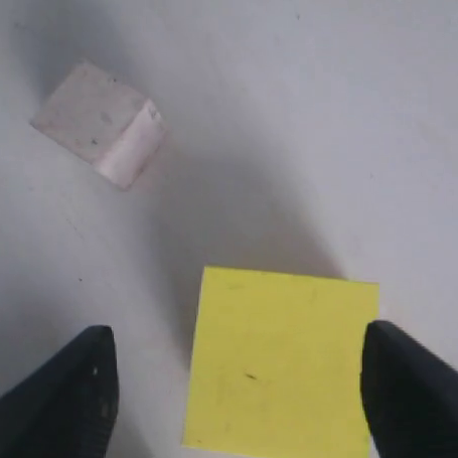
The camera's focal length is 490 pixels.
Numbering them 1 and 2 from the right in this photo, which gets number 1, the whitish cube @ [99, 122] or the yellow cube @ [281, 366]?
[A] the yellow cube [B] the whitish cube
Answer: A
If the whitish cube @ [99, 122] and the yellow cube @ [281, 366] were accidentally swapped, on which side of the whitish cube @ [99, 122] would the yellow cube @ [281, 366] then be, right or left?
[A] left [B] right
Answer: A
